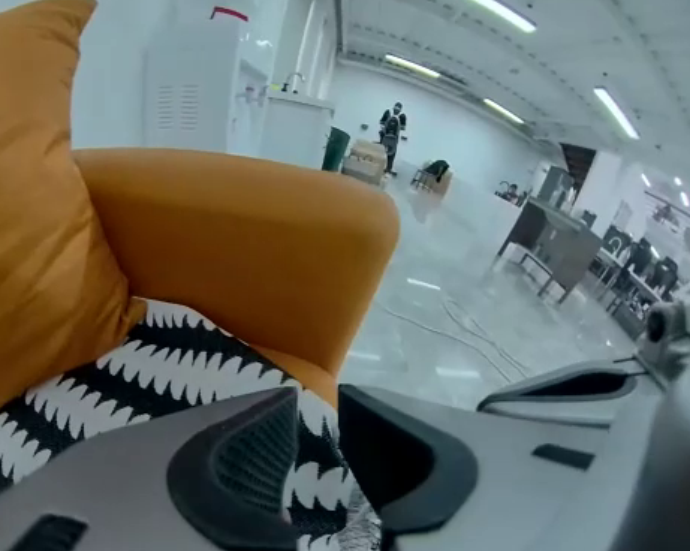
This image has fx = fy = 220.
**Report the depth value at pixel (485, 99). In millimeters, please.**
3796 millimeters

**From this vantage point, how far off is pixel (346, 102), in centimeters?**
412.4 centimeters

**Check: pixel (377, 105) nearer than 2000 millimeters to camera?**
nope

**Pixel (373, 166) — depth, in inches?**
90.4 inches

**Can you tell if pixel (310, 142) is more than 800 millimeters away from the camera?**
yep

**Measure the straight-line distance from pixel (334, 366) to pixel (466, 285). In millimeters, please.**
1394 millimeters

